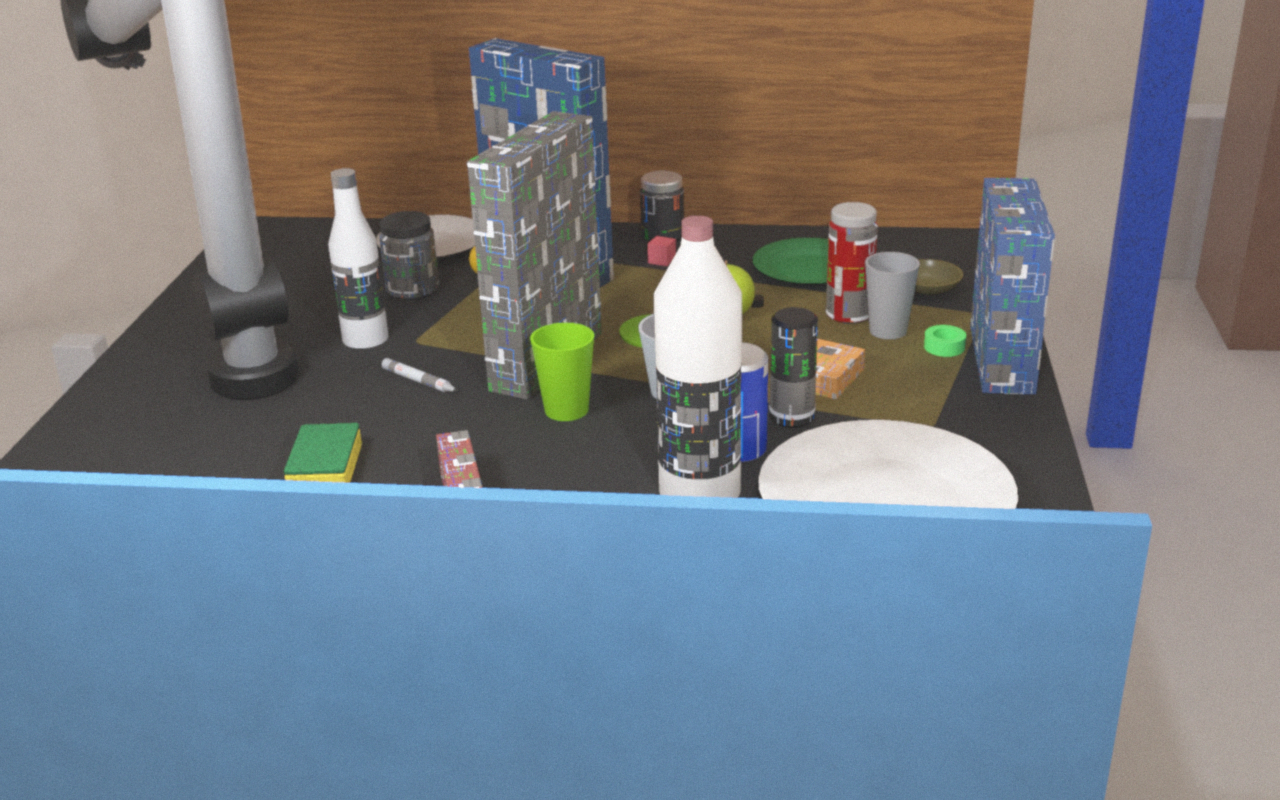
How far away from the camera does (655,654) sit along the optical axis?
4.673 ft

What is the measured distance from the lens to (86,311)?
3995mm

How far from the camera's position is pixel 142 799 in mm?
1612

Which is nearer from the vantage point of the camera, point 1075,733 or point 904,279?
point 1075,733

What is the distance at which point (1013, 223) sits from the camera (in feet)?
5.378

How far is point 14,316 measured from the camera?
392.0 centimetres

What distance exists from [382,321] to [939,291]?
0.750m

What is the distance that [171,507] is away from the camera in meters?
1.405

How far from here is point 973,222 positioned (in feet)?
7.409

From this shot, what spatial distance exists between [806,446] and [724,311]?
9.93 inches

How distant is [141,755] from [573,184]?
0.821 metres

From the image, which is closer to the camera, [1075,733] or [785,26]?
[1075,733]

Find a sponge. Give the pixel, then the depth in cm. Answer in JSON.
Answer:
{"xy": [324, 453], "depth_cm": 158.1}

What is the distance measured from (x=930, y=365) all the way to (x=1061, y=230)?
2768 millimetres

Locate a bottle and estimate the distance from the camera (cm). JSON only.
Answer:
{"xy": [355, 268], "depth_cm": 181.7}

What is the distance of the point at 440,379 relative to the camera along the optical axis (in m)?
1.758

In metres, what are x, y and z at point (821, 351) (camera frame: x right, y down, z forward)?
(0.224, -0.060, 1.761)

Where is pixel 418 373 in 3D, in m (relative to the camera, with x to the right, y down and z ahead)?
(-0.275, -0.033, 1.775)
